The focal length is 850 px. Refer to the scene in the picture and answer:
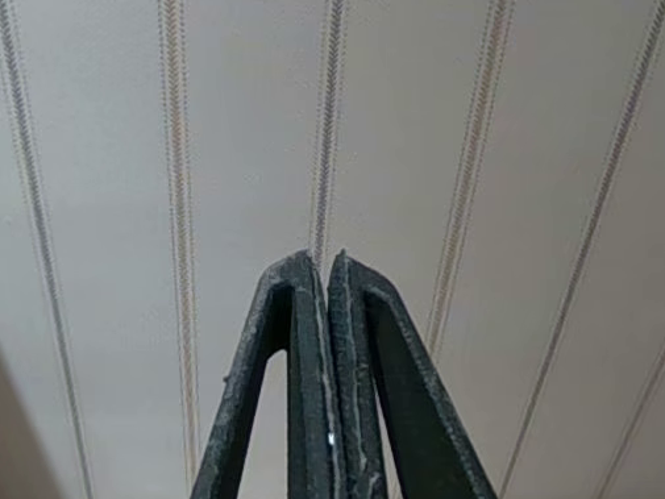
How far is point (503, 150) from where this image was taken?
2.204 ft

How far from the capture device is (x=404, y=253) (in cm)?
72.8

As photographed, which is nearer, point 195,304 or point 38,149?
point 38,149

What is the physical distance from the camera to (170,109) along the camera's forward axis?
63.3cm

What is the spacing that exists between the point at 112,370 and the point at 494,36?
45.7cm

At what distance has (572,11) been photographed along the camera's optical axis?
60.7 cm

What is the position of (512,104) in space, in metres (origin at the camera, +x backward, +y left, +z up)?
(-0.646, -0.129, 0.104)

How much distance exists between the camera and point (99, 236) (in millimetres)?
704

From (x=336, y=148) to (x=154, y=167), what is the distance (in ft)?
0.467

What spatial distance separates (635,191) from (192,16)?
369 millimetres

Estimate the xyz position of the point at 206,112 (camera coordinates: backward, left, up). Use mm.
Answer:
(-637, 96, 101)

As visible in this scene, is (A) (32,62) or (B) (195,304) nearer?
(A) (32,62)

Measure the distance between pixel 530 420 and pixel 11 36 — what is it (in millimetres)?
602

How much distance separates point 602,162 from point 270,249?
0.883ft

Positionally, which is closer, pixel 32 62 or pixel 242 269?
pixel 32 62

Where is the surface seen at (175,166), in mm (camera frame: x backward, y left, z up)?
(-664, 124, 65)

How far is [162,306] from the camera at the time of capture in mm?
753

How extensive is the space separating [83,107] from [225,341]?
263 mm

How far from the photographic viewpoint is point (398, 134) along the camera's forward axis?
65.7 cm

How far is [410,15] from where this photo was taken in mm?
600

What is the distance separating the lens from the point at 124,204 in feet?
2.244
